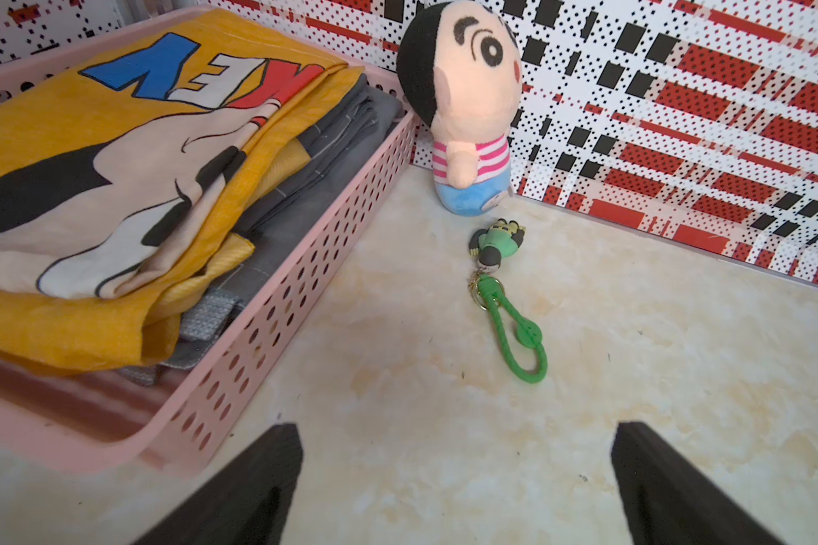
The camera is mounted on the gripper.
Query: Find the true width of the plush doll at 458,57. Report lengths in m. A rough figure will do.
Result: ~0.09 meters
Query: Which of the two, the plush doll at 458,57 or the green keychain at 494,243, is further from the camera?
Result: the green keychain
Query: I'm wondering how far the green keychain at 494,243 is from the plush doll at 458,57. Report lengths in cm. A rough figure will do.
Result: ~15 centimeters
